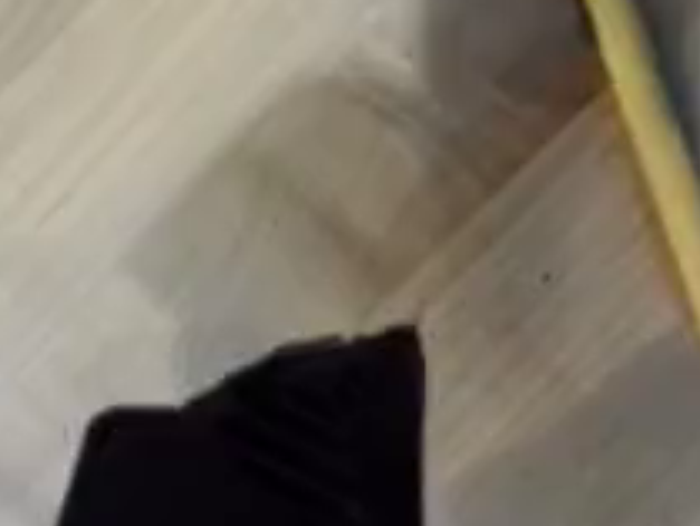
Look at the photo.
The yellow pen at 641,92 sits 0.259 m from the camera.
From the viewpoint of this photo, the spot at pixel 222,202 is 0.275 m away.
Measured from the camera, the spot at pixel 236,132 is 0.271 m away.
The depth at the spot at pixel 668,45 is 0.266 m.
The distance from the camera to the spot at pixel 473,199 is 0.274 m.
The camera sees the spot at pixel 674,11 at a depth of 0.264 m.
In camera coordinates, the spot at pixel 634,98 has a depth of 0.259 m.
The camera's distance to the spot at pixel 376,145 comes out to 0.271 m.
